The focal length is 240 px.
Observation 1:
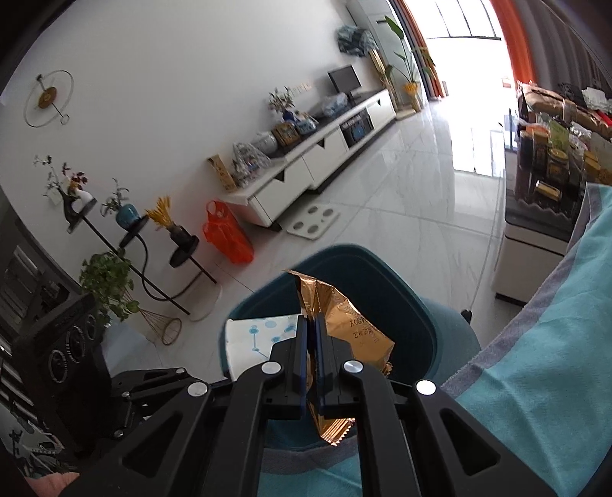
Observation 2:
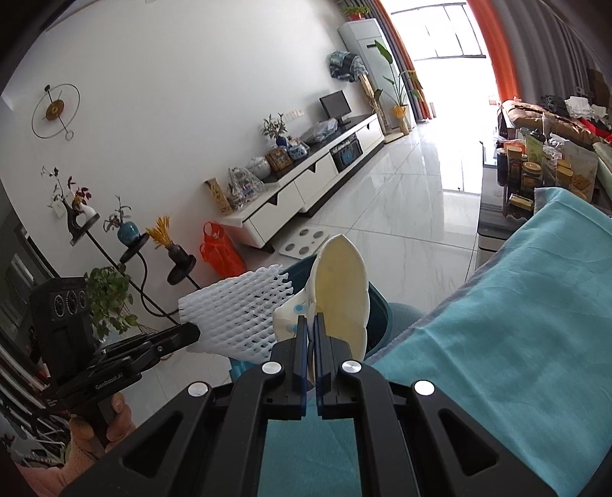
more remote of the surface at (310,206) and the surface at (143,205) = The surface at (310,206).
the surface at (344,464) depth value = 105 millimeters.
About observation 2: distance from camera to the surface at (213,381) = 1058 millimeters.
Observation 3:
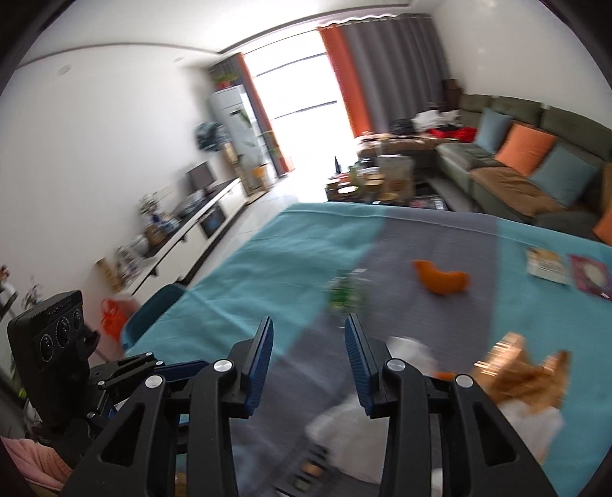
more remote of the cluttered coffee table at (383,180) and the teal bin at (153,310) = The cluttered coffee table.
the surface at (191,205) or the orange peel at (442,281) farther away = The surface at (191,205).
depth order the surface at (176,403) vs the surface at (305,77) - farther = The surface at (305,77).
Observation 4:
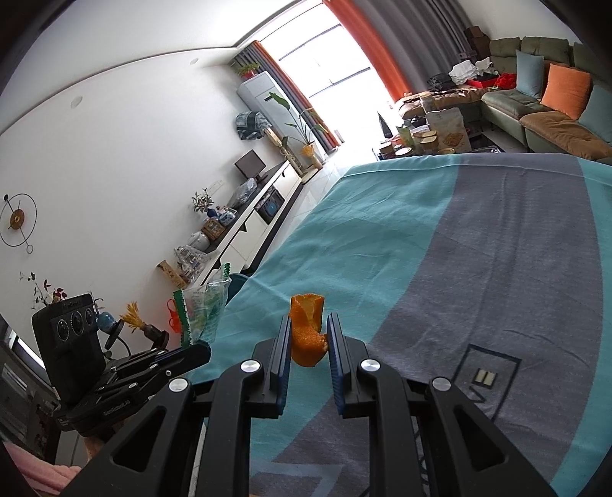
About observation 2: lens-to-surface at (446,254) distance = 1044 millimeters.
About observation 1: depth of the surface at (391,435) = 48 millimeters.
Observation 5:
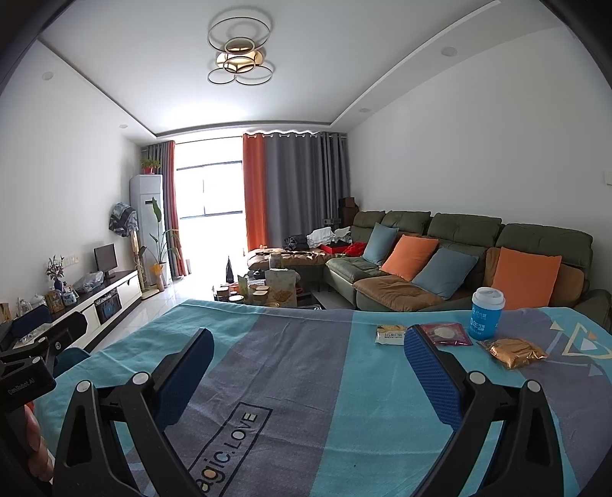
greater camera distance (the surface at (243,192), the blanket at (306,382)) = The surface at (243,192).
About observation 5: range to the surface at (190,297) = 2640 millimeters.
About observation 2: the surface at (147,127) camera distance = 1101 millimeters.
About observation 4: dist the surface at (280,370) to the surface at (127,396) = 102 millimeters.
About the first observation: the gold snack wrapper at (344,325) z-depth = 139 millimeters.
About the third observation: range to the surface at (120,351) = 1272 millimeters.
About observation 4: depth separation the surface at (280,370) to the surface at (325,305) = 131 millimeters.
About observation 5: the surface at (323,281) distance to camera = 2596 millimeters.
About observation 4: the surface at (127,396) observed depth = 89 millimeters.
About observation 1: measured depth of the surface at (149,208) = 1211 millimeters.
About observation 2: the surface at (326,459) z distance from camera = 111 millimeters.
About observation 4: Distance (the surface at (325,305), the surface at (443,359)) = 115 millimeters.
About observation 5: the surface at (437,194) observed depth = 1959 millimeters.
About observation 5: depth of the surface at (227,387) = 238 millimeters.
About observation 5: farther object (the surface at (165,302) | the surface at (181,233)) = The surface at (181,233).
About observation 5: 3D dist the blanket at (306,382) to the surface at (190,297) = 2810 millimeters.
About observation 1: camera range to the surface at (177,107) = 1108 millimeters.
